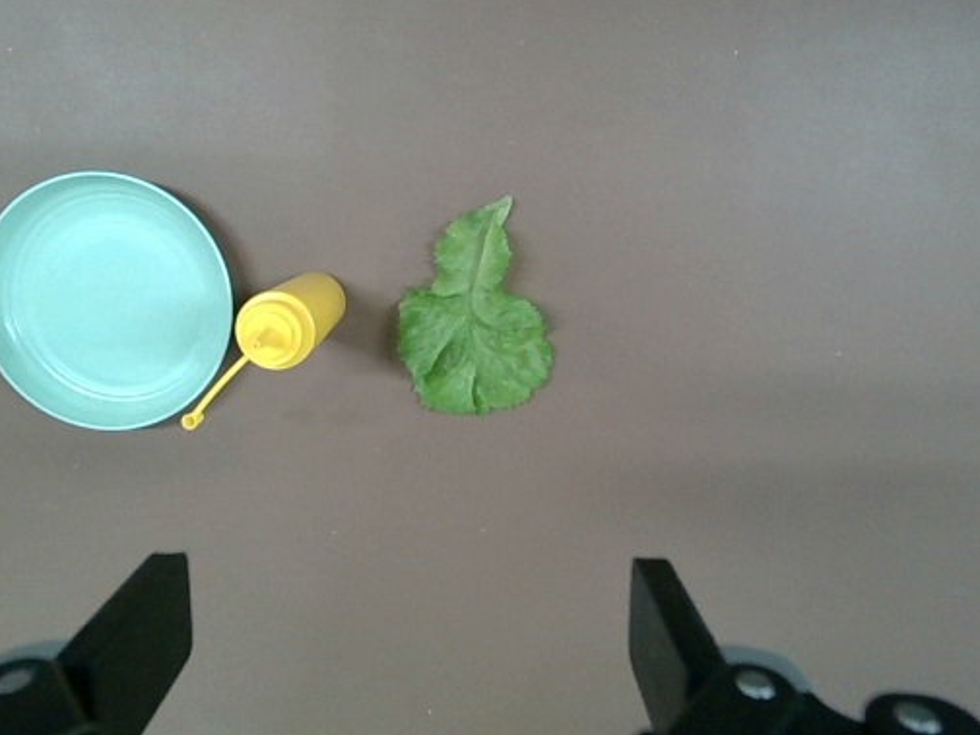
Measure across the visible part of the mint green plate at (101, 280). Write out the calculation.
Actual size ≈ 19.7 cm
Edge pixels: (102, 173), (102, 429)
Size in the image = 429 − 173 = 256 px
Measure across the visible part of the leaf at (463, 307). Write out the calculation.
Actual size ≈ 14.1 cm
Edge pixels: (444, 235), (492, 409)
Size in the image = √((492 − 444)² + (409 − 235)²) = 180 px
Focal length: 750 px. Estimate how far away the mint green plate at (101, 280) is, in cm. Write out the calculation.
Depth = focal length × actual size / size in the image = 750 × 19.7 / 256 = 57.7 cm
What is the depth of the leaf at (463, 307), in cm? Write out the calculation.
Depth = focal length × actual size / size in the image = 750 × 14.1 / 180 = 58.8 cm
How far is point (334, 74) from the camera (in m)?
0.56
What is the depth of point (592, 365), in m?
0.59
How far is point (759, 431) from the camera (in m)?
0.59
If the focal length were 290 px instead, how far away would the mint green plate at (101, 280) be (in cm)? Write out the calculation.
Depth = focal length × actual size / size in the image = 290 × 19.7 / 256 = 22.3 cm
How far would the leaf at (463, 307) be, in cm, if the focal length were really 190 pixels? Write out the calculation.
Depth = focal length × actual size / size in the image = 190 × 14.1 / 180 = 14.9 cm
